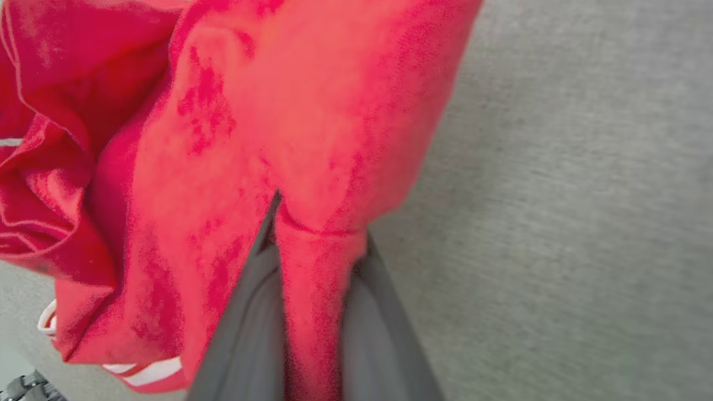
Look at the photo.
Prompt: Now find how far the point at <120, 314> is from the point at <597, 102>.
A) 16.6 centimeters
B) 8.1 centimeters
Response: A)

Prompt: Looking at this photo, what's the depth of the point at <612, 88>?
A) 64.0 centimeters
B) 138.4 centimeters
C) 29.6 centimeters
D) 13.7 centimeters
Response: D)

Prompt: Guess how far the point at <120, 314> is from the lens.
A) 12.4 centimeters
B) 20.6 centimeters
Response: A)

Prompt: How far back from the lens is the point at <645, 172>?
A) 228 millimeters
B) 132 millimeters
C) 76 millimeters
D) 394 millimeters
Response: B)

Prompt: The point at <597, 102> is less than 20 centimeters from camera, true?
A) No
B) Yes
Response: B)

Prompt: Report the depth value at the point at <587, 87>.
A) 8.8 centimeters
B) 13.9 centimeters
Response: B)

